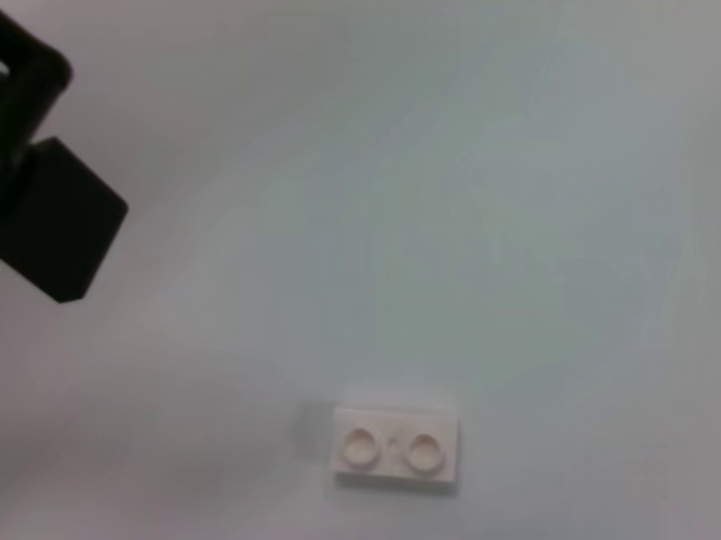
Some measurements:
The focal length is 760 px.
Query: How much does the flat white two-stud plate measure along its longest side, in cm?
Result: 3.2 centimeters
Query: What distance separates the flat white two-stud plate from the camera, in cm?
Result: 18.9 centimeters
